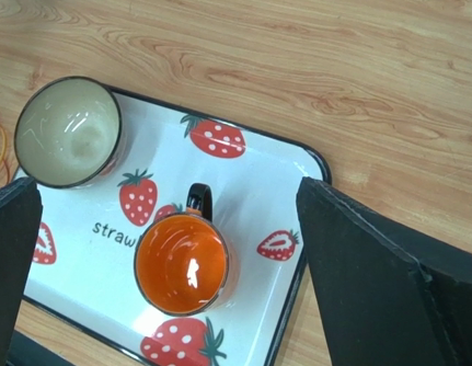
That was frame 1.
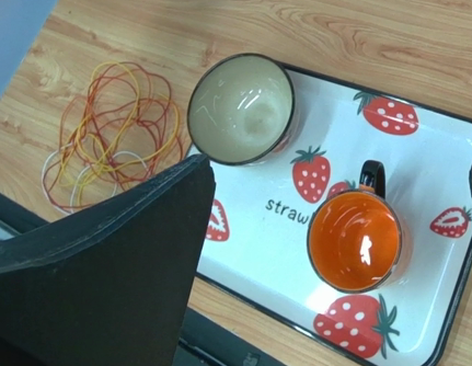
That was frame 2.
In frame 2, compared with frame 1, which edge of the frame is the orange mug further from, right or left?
left
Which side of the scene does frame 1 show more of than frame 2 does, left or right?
right
